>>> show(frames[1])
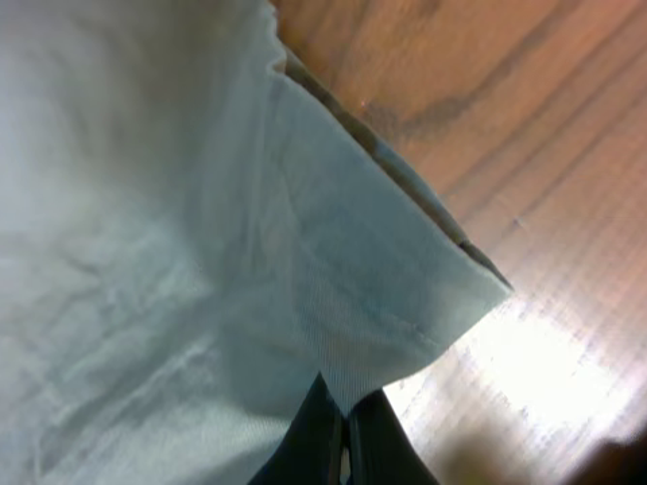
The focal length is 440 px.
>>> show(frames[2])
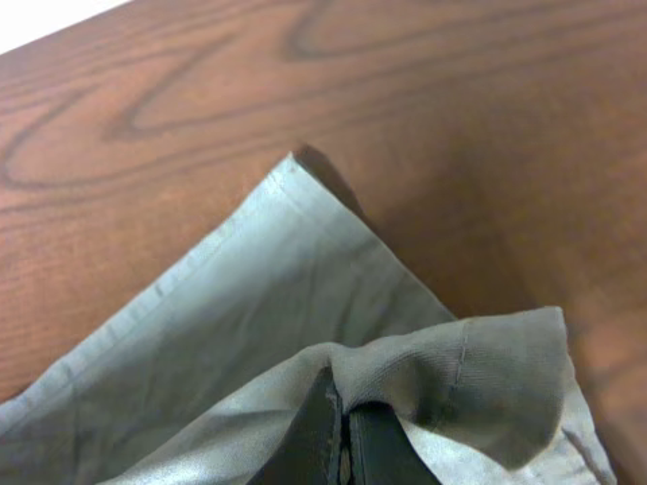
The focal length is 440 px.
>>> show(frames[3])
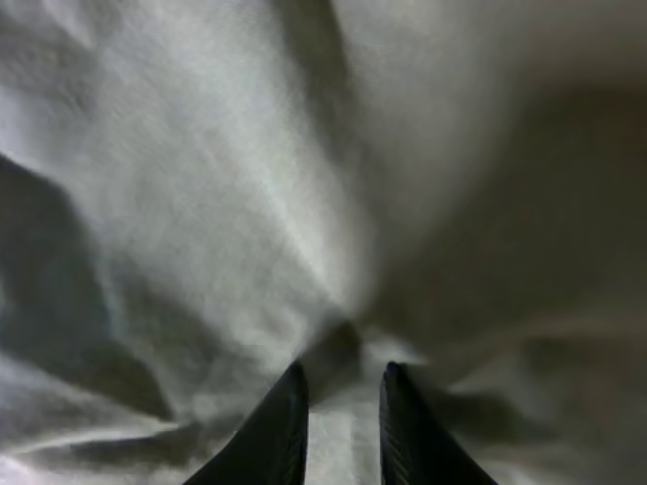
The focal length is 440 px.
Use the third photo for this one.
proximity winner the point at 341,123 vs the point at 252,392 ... point at 341,123
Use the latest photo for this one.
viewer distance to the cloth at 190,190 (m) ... 0.10
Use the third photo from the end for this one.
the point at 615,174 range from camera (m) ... 0.18
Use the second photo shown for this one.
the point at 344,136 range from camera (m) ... 0.27
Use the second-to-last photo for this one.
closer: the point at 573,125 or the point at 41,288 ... point at 573,125
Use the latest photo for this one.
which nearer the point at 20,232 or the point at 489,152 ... point at 489,152
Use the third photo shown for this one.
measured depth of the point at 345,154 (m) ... 0.09
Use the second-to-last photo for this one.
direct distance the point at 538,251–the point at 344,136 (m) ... 0.13
